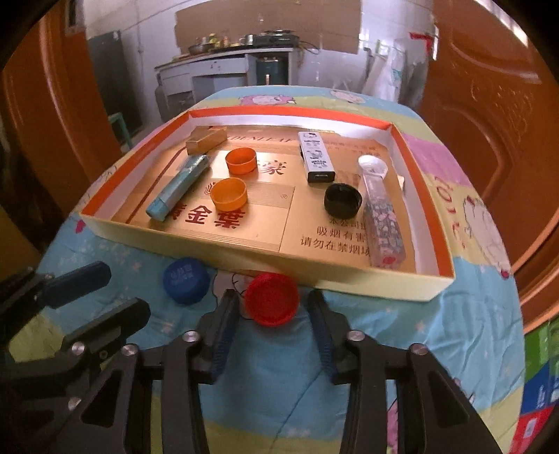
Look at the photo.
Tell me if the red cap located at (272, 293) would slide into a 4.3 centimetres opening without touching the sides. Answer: Yes.
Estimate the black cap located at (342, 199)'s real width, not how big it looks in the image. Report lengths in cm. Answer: 2.9 centimetres.
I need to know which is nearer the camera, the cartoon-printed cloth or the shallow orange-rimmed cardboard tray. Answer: The cartoon-printed cloth.
